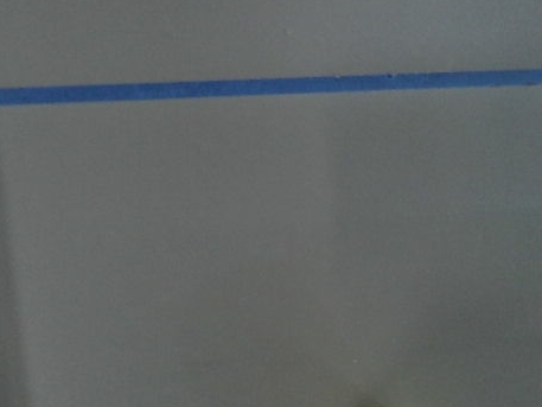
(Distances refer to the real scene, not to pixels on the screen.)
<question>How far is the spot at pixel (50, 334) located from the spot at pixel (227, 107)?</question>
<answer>About 6.1 inches.</answer>
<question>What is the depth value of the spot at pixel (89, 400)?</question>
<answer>About 10.9 inches.</answer>
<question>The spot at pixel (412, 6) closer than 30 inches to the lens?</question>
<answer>Yes.</answer>
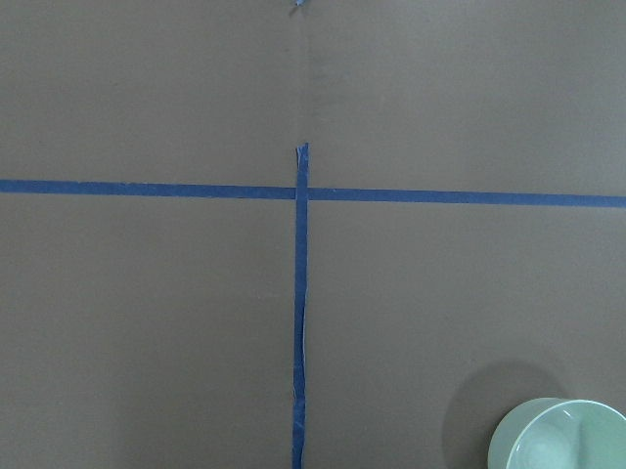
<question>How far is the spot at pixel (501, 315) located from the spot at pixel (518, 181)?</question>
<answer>About 4.5 inches.</answer>
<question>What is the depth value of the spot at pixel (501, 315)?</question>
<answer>About 15.0 inches.</answer>
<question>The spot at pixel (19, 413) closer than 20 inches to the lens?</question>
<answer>Yes.</answer>
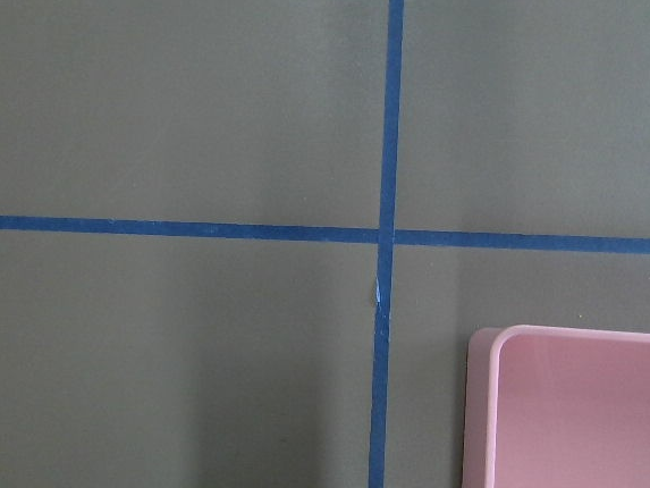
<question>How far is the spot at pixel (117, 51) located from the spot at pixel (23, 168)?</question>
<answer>About 4.2 inches.</answer>
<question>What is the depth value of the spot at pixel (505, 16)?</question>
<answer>About 14.1 inches.</answer>
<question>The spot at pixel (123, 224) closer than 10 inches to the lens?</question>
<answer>No.</answer>
